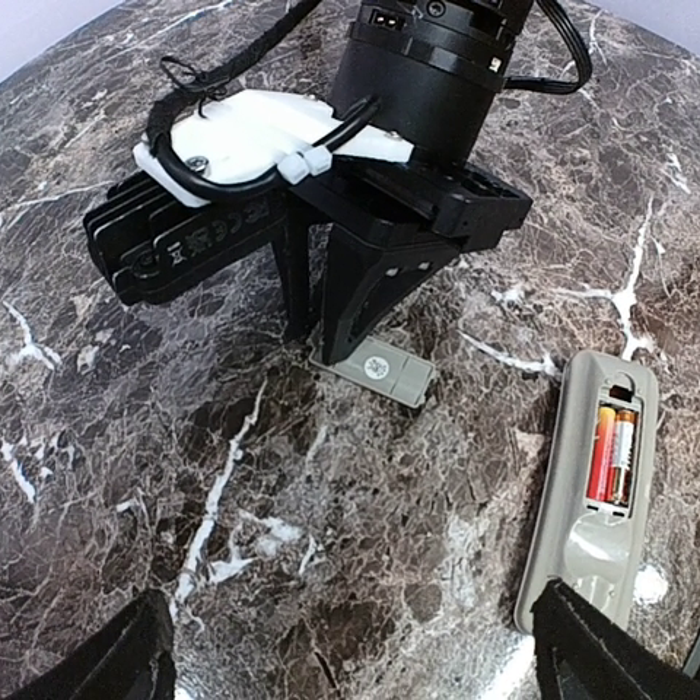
Reading the camera's view from left to right, is the gripper reached after the remote control near [588, 547]? no
If a tool sits on the right side of the remote control near [588, 547] in the camera's view and pushes it sideways, will the remote control near [588, 547] move away from the gripper? no
